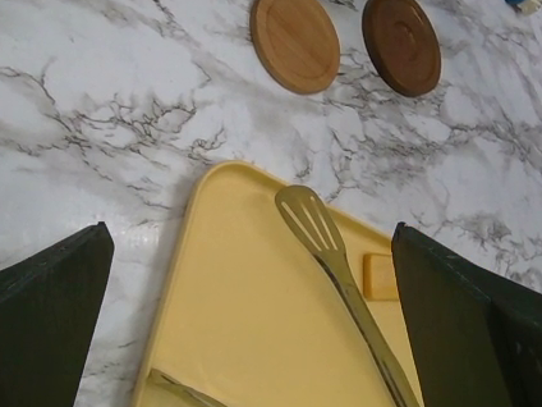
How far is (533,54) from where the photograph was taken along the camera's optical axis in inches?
27.59

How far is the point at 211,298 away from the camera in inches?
12.25

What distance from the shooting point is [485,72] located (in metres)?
0.597

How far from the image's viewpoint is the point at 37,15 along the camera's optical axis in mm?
272

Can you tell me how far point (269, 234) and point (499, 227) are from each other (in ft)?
1.073

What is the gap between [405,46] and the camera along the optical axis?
48.5 cm

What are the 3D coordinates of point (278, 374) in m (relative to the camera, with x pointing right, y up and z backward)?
(0.005, -0.111, -0.333)

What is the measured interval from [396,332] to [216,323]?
17.4 centimetres

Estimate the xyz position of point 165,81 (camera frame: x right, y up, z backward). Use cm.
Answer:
(-6.8, 7.8, -31.7)

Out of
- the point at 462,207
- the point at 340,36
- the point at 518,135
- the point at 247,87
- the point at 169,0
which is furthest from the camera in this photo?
the point at 518,135

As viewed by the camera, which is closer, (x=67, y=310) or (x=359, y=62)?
(x=67, y=310)

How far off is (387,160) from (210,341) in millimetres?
233

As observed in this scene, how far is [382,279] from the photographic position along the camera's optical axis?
400mm

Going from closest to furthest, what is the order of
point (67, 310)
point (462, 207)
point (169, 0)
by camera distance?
point (67, 310)
point (169, 0)
point (462, 207)

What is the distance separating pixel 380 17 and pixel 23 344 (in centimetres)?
44.4

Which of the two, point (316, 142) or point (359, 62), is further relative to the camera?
point (359, 62)

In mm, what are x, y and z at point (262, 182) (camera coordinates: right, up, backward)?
(-6, 15, -345)

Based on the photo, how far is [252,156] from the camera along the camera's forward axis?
0.353m

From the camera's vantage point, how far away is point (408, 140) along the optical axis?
0.472 m

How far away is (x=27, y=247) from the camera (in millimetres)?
253

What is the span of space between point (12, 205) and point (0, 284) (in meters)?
0.172

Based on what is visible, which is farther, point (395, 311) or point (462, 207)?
point (462, 207)

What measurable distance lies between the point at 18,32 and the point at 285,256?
0.215 m
